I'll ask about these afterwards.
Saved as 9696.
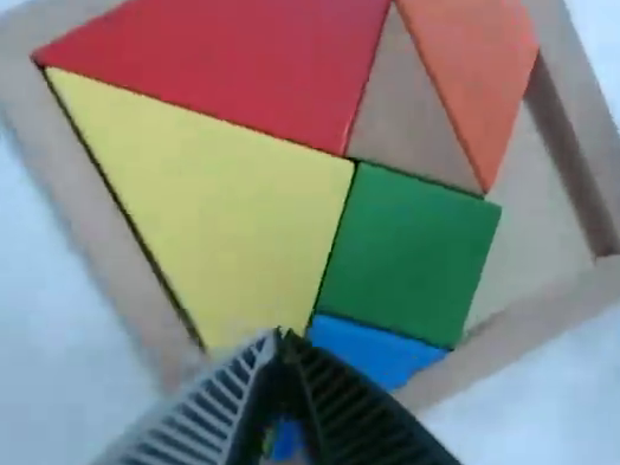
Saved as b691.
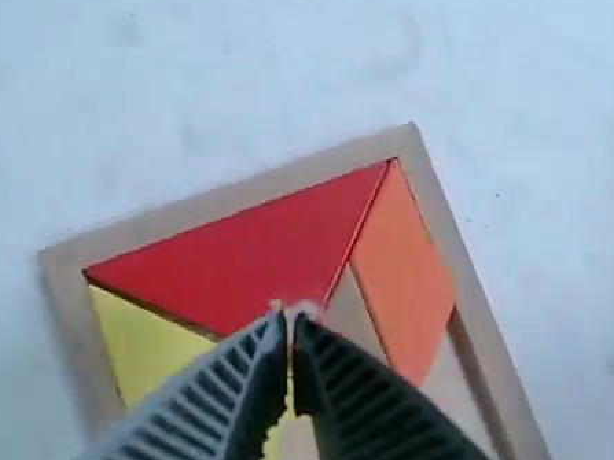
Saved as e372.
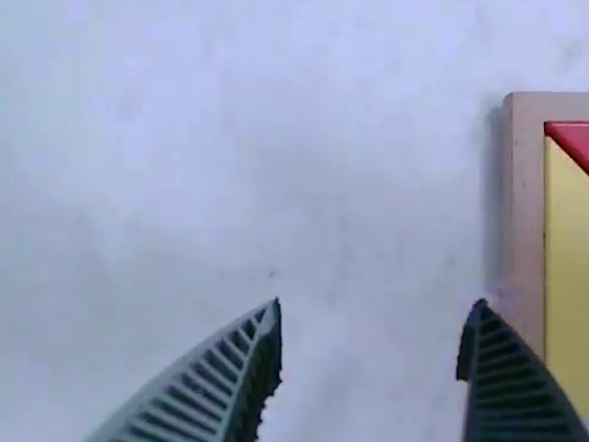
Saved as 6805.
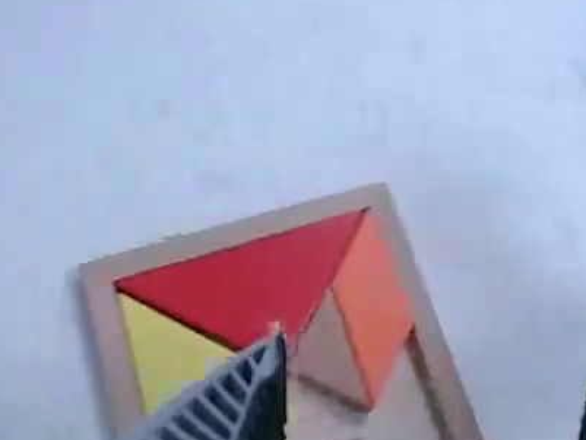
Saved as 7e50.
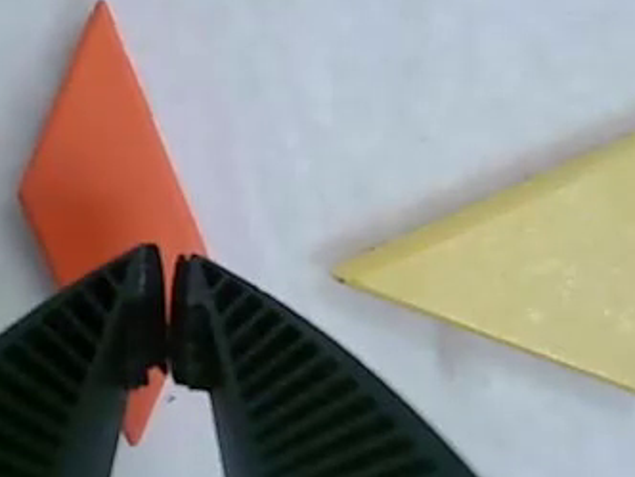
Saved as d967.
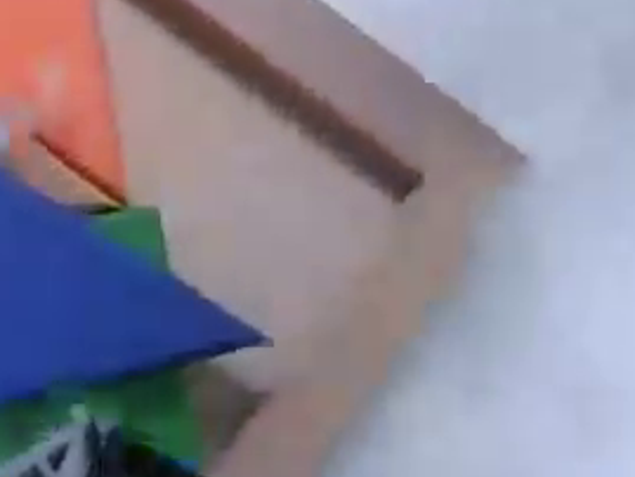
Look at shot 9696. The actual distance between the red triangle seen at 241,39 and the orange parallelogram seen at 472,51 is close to 2 inches.
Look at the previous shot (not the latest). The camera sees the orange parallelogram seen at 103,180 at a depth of 6 inches.
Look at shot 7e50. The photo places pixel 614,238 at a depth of 7 inches.
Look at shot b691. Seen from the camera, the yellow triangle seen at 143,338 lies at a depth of 7 inches.
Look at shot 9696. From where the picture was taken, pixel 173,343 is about 5 inches away.
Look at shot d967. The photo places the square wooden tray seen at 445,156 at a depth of 5 inches.
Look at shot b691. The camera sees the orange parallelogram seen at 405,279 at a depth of 7 inches.
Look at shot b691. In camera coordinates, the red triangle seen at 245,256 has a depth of 7 inches.
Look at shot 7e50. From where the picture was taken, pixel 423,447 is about 4 inches away.
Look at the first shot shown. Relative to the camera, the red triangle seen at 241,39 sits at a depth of 4 inches.
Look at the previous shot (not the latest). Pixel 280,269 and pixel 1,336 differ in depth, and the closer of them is pixel 1,336.
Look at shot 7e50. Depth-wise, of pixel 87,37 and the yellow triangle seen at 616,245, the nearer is pixel 87,37.
